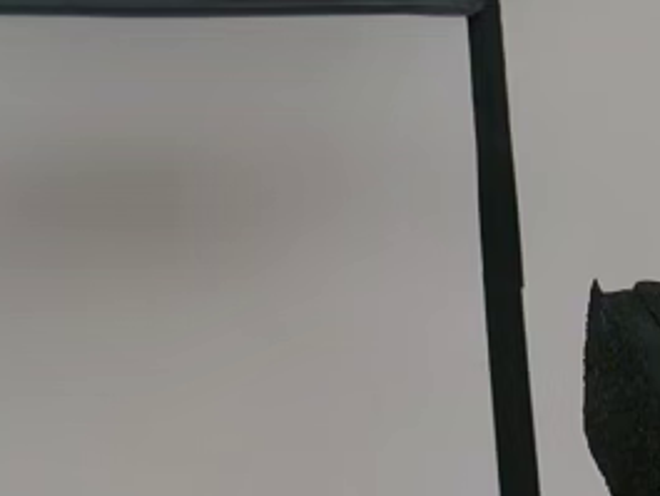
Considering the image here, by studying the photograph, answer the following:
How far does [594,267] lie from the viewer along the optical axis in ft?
1.561

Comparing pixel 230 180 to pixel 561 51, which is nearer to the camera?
pixel 230 180

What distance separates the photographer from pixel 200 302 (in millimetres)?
459

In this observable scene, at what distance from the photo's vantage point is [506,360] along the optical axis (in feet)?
1.489

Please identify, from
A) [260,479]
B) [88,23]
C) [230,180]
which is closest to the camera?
[260,479]

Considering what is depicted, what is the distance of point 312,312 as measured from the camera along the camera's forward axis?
459mm

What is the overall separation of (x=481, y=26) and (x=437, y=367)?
198 millimetres

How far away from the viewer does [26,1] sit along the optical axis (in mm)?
517

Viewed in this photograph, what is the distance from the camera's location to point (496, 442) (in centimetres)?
43.7

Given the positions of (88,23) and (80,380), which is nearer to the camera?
(80,380)

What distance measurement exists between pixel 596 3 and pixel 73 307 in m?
0.326

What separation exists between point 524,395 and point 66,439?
0.676 ft

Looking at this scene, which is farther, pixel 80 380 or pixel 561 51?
pixel 561 51

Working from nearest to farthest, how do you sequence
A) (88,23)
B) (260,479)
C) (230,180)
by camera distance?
(260,479) → (230,180) → (88,23)

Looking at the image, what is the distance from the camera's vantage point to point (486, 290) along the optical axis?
1.536 ft

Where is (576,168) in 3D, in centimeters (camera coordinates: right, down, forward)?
(12.6, -4.1, 49.9)

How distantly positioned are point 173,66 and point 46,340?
161 millimetres

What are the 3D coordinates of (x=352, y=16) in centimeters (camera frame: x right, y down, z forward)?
(1.2, -12.6, 53.4)

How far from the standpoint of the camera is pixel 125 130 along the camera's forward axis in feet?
1.631

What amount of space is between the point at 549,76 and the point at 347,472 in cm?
23.8

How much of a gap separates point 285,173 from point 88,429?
15.6 cm

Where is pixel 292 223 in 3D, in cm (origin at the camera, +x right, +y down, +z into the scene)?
(-1.8, -1.2, 47.9)

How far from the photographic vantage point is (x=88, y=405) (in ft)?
1.429
